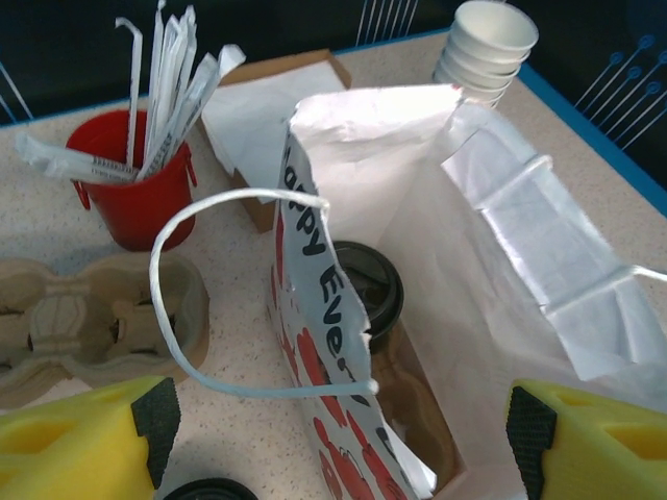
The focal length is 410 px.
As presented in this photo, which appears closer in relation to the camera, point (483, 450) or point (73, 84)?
point (483, 450)

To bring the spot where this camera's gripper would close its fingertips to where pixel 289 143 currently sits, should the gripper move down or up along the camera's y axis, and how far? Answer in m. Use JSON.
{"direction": "up", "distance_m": 0.087}

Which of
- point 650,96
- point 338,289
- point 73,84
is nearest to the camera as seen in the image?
point 338,289

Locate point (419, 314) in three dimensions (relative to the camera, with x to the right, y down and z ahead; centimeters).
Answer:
(7.5, 5.7, 35.6)

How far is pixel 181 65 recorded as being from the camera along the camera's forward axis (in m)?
0.345

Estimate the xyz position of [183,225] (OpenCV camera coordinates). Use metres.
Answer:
(-0.160, -0.026, 0.432)

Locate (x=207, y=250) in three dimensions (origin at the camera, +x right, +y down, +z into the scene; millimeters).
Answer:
(-138, 1, 447)

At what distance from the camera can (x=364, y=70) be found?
0.656 m

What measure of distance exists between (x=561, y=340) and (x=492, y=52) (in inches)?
12.52

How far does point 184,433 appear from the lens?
0.353 metres

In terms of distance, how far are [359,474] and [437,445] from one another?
0.154 m

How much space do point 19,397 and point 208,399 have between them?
0.142 m

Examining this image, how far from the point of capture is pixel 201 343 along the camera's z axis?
1.060 ft

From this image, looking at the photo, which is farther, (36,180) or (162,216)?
(36,180)

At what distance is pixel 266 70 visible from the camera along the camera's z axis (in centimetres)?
54.1

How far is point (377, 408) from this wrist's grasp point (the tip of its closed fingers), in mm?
55

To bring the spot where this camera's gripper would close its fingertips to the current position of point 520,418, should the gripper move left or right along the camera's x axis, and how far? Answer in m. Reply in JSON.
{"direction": "right", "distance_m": 0.039}

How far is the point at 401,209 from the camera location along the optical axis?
338 millimetres

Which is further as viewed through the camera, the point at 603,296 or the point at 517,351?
the point at 517,351

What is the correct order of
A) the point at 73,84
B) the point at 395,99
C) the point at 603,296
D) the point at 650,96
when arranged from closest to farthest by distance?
the point at 603,296, the point at 395,99, the point at 73,84, the point at 650,96

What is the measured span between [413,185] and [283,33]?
1.411ft

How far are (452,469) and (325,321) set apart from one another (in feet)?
0.788

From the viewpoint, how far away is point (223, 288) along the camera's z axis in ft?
1.402

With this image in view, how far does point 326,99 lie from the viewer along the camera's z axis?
213 millimetres

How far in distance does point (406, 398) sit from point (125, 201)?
304 mm

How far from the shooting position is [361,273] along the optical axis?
318 millimetres

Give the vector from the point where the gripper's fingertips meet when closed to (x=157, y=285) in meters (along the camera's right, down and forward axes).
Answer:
(-0.076, -0.019, 0.079)
